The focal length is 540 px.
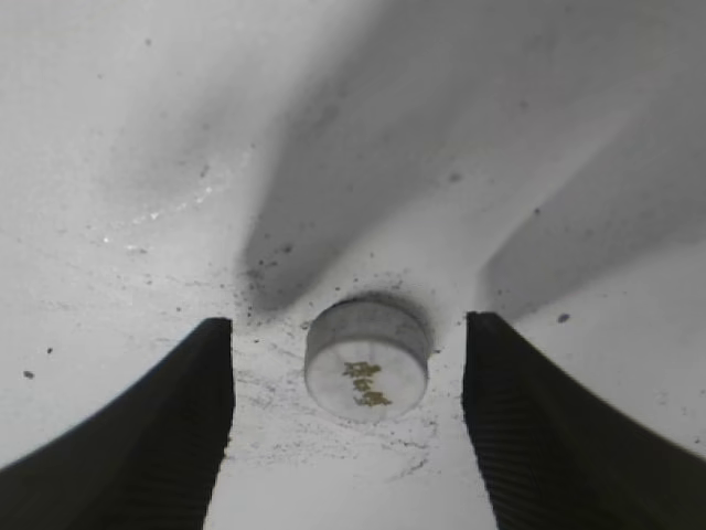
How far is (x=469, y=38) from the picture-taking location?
3.58 inches

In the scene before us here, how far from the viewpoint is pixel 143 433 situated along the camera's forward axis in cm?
7.5

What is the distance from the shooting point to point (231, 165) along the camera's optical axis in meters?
0.108

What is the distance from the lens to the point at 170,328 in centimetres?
13.6

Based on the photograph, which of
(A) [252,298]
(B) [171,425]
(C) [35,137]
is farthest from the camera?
(A) [252,298]

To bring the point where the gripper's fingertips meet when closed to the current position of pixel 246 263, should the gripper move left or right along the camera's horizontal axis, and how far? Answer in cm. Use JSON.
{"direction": "left", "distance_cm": 2.4}

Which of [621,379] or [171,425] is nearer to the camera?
[171,425]

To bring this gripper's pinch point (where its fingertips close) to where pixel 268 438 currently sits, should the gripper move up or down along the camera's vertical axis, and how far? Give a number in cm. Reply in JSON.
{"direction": "down", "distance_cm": 3.1}

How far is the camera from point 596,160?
0.333ft

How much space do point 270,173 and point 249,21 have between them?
0.094 ft

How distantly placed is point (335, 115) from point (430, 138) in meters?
0.018

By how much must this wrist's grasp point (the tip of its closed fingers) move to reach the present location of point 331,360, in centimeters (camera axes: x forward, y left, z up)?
(0.1, 0.4, -0.1)

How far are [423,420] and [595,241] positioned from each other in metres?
0.069

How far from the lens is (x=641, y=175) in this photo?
0.103 metres

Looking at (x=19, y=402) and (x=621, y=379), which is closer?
(x=621, y=379)

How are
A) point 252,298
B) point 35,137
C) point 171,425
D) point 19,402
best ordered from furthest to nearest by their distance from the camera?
point 19,402, point 252,298, point 35,137, point 171,425

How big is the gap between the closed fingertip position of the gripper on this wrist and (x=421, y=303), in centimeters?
2.1

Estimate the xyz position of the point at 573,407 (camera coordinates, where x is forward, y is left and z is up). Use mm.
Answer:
(81, -32, -24)

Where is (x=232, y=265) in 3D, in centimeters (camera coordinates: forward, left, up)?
(12.3, 2.8, -0.5)

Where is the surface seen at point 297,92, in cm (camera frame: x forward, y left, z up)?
(9.9, 1.1, 2.8)

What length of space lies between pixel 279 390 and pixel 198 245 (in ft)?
0.161

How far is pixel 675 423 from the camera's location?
0.141m

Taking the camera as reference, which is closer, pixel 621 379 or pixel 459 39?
pixel 459 39

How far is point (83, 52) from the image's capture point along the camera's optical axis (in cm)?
9.8

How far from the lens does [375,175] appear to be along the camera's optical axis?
10.7 cm

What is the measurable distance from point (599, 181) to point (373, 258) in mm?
48

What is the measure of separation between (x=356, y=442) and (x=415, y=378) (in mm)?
45
